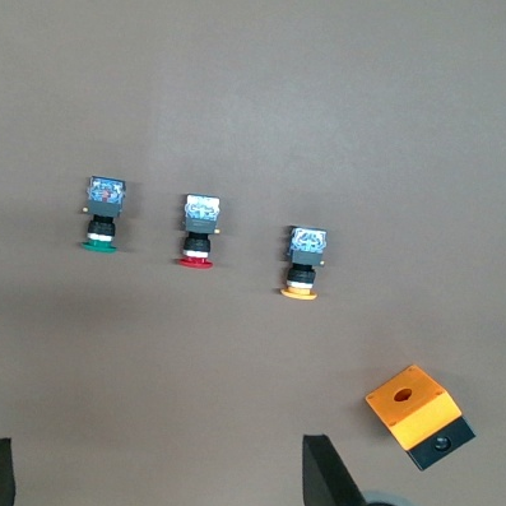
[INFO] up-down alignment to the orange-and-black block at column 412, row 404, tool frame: 0.131 m down
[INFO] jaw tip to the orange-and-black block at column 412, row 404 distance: 0.449 m
